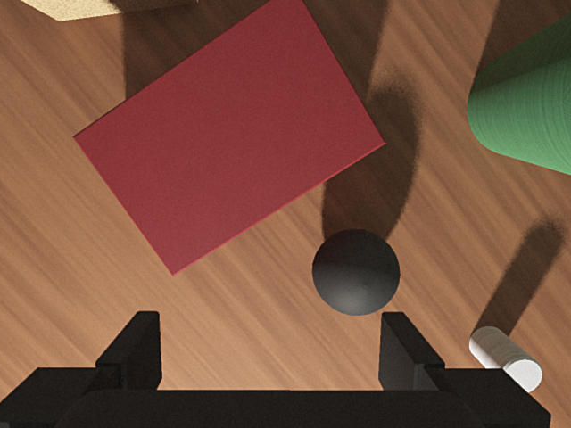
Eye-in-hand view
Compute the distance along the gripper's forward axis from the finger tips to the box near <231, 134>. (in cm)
4.0 cm along the approach axis.
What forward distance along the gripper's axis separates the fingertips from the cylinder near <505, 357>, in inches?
Looks like 2.8 in.
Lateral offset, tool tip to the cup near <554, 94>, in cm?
Roughly 9.1 cm to the right.
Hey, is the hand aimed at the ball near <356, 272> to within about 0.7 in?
no
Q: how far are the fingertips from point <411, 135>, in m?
The fingertips are 0.139 m from point <411, 135>.
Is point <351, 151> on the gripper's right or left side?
I'm going with right.
